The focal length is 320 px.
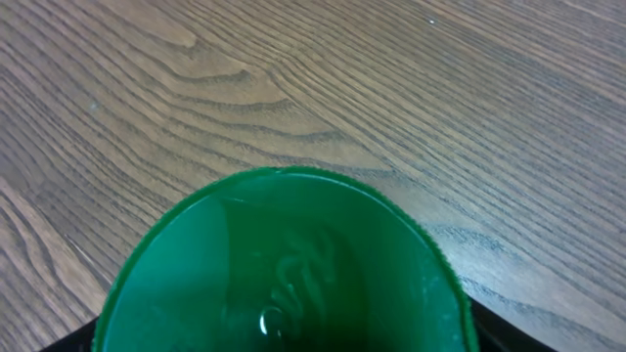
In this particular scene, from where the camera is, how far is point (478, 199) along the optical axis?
0.458 ft

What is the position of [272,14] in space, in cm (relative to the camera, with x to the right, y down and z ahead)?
(-2.2, -9.2, 18.1)

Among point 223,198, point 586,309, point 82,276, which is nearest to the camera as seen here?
point 223,198

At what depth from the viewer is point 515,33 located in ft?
0.538

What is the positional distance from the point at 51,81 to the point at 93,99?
3.1 centimetres

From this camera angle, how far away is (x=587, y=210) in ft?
0.441

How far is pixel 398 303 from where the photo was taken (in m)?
0.064

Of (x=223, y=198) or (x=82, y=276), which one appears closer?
(x=223, y=198)

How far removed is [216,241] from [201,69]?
0.135 m

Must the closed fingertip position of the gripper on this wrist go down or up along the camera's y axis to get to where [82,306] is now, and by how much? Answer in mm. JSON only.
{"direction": "down", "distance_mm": 24}

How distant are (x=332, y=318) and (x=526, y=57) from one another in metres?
0.166

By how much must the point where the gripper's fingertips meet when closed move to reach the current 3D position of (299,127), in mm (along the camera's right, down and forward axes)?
(-5, -58, 63)

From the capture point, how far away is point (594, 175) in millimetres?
139

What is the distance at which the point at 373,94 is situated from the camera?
16.0 centimetres

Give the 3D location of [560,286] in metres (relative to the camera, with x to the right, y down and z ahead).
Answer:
(0.101, 0.045, 0.126)

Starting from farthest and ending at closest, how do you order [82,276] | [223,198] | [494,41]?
1. [494,41]
2. [82,276]
3. [223,198]

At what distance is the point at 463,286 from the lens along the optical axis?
0.423ft

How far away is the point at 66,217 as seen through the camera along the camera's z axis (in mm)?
153

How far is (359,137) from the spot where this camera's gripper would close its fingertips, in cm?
8.2

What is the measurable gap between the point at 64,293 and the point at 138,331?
0.116m

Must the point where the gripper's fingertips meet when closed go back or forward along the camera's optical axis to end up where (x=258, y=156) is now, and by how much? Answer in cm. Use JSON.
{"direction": "forward", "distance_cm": 6.0}

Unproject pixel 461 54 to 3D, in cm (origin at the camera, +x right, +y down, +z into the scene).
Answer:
(7.8, -6.2, 16.3)

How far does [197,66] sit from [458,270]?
0.164 m

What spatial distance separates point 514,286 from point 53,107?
24.4 centimetres

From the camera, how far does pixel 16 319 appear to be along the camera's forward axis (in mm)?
140

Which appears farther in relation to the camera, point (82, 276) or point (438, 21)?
point (438, 21)

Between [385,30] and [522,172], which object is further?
[385,30]
